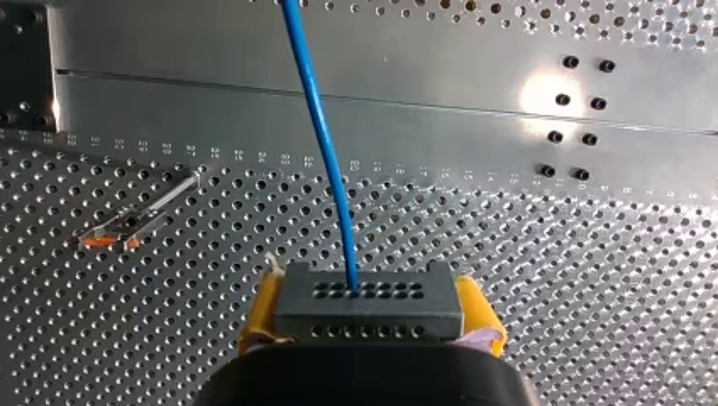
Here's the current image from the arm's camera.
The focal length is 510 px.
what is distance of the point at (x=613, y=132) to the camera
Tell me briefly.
17.1 inches from the camera.
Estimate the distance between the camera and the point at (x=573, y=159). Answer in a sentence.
It's about 17.3 inches away.
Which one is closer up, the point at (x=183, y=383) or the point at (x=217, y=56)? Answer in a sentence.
The point at (x=217, y=56) is closer.
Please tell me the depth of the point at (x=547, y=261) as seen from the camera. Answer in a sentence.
Its depth is about 18.5 inches.
